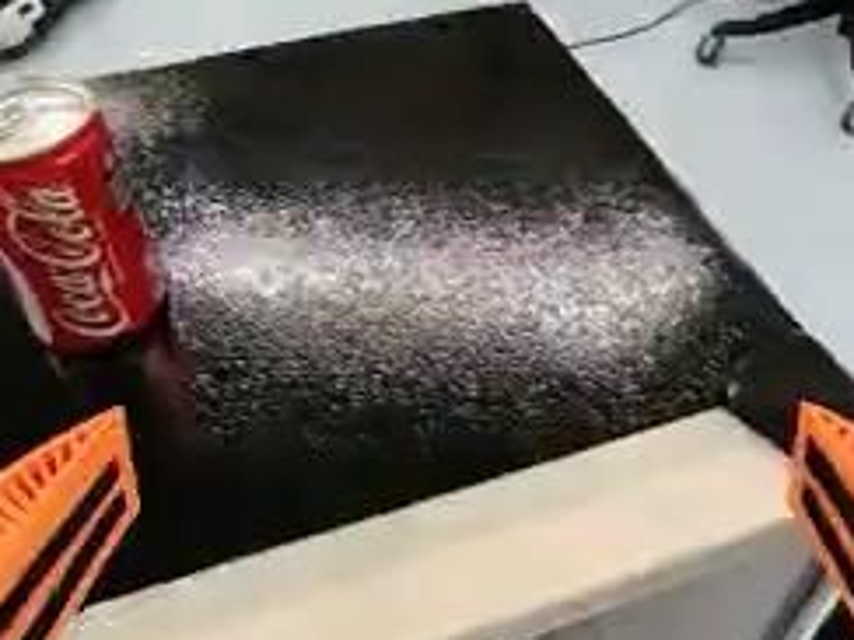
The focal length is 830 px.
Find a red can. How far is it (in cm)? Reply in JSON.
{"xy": [26, 155], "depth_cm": 29.1}
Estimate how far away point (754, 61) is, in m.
2.01
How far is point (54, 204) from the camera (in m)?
0.30
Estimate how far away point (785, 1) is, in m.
2.22
